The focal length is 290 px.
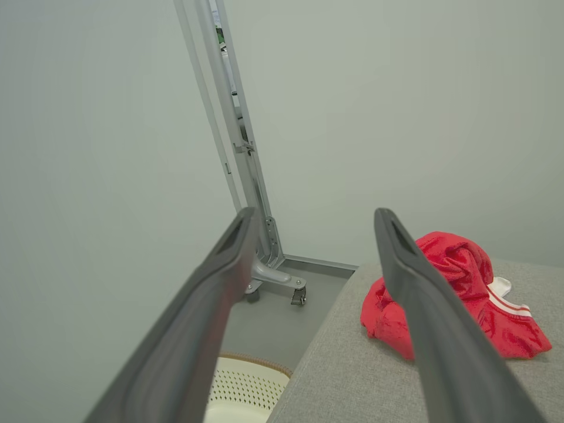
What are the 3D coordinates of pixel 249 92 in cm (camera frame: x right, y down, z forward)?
(-9.4, -35.7, 85.5)

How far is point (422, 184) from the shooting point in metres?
0.71

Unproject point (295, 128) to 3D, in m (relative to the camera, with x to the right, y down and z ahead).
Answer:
(0.040, -0.244, 0.831)

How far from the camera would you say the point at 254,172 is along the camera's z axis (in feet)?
3.19

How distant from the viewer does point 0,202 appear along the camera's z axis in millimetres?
480

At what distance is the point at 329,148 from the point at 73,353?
757 mm

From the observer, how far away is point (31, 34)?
0.48 m

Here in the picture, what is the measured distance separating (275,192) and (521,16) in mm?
759

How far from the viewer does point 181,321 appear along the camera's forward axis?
0.07 meters

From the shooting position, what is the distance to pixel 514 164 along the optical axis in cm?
58.1

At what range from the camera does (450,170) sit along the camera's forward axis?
659mm

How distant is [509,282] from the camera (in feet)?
1.17

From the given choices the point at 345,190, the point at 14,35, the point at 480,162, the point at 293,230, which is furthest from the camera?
the point at 293,230

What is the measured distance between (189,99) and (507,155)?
0.78 m

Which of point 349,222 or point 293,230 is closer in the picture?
point 349,222

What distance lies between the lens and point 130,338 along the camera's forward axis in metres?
0.71

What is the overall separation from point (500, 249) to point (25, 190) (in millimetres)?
1011

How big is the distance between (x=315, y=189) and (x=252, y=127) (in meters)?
0.28

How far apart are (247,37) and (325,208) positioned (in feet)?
1.77

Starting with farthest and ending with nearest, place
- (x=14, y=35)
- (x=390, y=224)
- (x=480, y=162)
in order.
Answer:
1. (x=480, y=162)
2. (x=14, y=35)
3. (x=390, y=224)

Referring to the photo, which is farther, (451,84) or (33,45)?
(451,84)

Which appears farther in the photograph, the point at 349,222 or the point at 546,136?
the point at 349,222

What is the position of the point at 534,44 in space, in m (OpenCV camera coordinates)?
(0.480, -0.319, 0.478)
